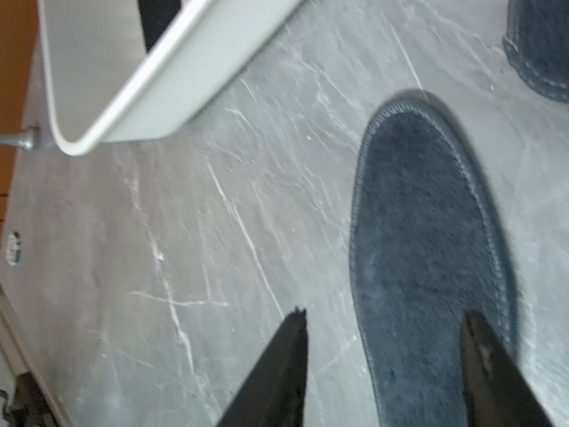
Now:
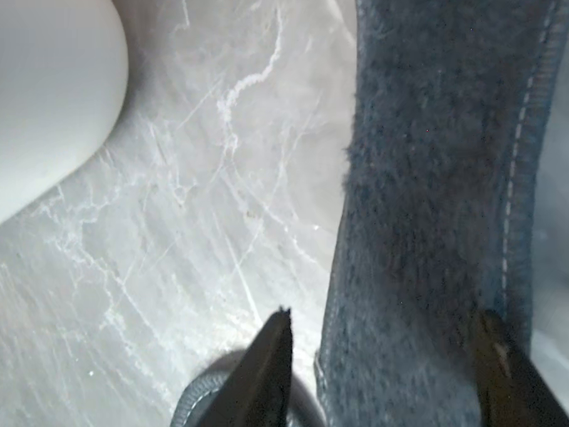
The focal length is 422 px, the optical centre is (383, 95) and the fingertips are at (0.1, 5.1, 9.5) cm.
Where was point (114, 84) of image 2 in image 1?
out of view
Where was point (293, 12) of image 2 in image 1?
out of view
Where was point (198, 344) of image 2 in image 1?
[374, 98]
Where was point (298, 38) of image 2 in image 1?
out of view
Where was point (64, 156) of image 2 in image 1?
out of view
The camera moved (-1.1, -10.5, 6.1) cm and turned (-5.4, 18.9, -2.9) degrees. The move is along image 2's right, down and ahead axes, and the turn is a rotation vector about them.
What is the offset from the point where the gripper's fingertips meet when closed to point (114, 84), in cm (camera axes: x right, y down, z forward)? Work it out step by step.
Same point in image 1: out of view, so can't triangulate
Depth ≈ 14.8 cm
Right of the camera = (x − centre x) × depth ÷ focal length = (114 − 383) × 14.8 ÷ 422 = -9.4 cm
Down from the camera = (y − centre y) × depth ÷ focal length = (84 − 95) × 14.8 ÷ 422 = -0.4 cm
Offset = (right, down, depth) − fingertips = (-9.4, -0.4, 14.8) − (0.1, 5.1, 9.5) = (-9.5, -5.5, 5.3) cm
Is that point where the fingertips would close? no
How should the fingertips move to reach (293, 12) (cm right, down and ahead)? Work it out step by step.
Same point in image 1: out of view, so can't triangulate
Depth ≈ 14.7 cm
Right of the camera ≈ -3.1 cm
Down from the camera ≈ -2.7 cm
Offset = (right, down, depth) − fingertips = (-3.1, -2.7, 14.7) − (0.1, 5.1, 9.5) = (-3.2, -7.8, 5.2) cm
Is that point where the fingertips would close? no
